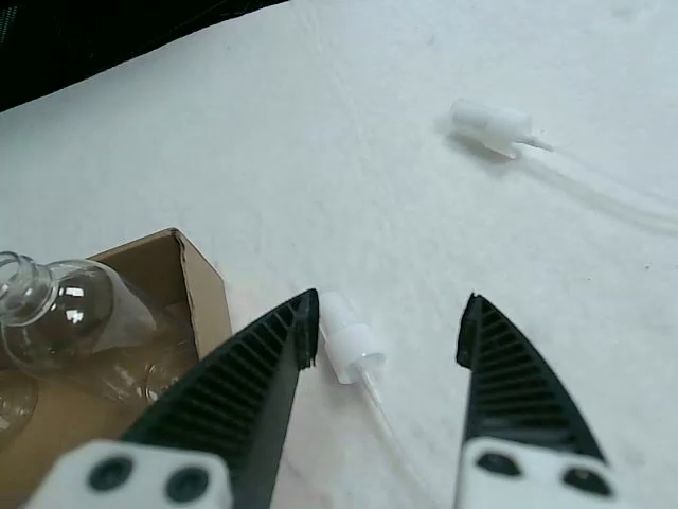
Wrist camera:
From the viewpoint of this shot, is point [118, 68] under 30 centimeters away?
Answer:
no
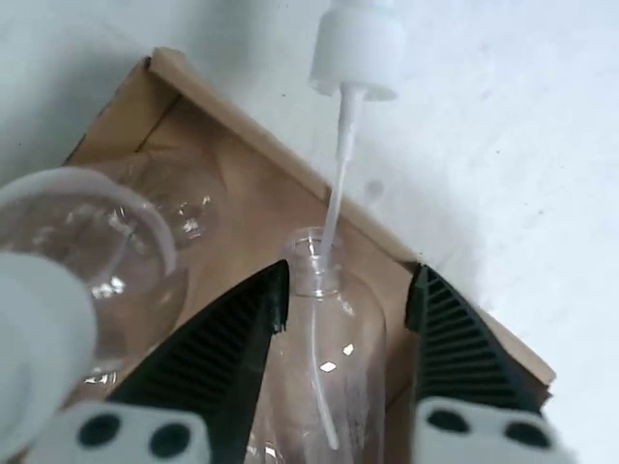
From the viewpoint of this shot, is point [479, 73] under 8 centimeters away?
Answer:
no
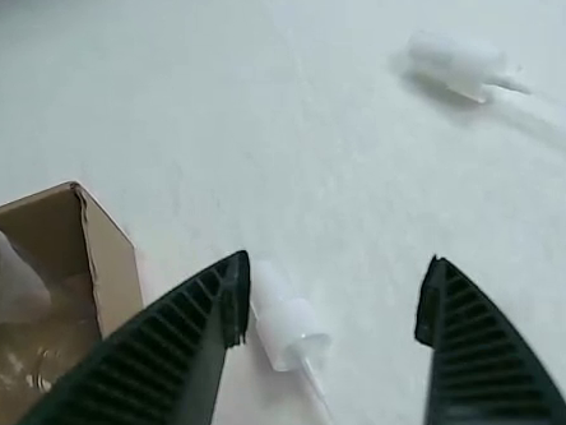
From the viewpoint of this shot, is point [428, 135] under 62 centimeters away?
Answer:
yes
